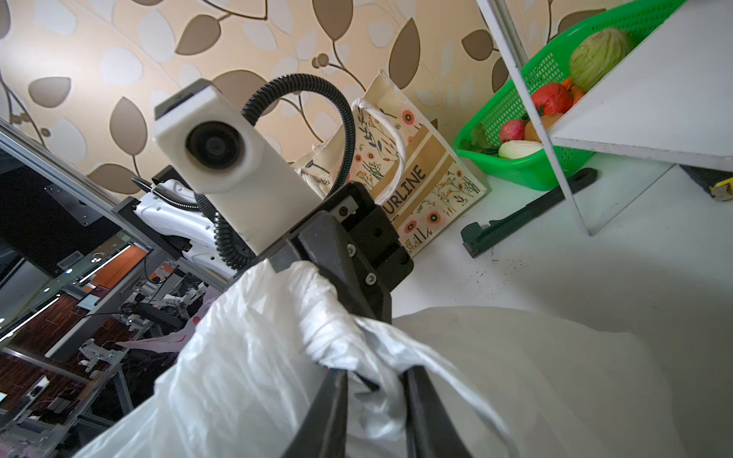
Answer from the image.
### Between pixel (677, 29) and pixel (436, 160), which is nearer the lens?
pixel (677, 29)

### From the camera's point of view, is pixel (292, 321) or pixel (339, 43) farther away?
pixel (339, 43)

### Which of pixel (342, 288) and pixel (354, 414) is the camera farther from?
pixel (342, 288)

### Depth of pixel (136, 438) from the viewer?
79 mm

